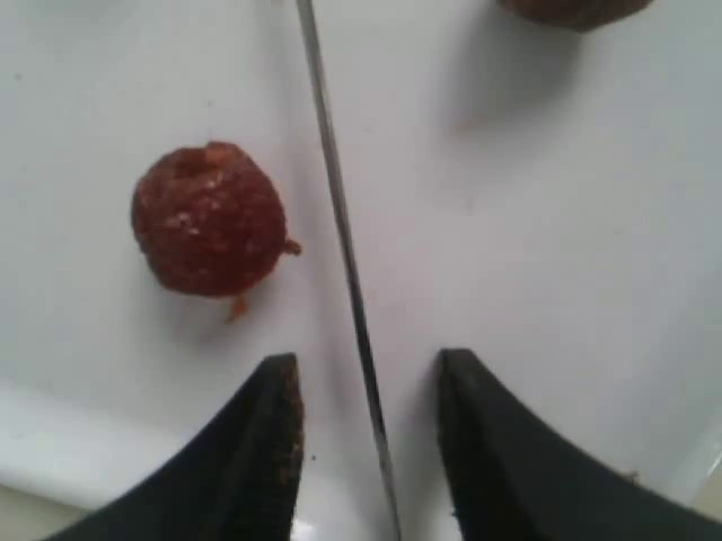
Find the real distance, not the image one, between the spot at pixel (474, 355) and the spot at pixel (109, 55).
Around 0.090 m.
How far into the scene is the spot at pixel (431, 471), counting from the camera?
0.131 m, roughly.
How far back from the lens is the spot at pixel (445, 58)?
The depth is 0.101 m.
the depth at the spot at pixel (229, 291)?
It's 0.096 m away.
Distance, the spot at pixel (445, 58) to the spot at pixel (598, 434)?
0.089 m
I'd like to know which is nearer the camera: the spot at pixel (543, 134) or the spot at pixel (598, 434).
The spot at pixel (543, 134), it seems.
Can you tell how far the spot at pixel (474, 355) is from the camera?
About 0.112 m from the camera.
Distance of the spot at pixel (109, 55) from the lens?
Its depth is about 0.103 m.
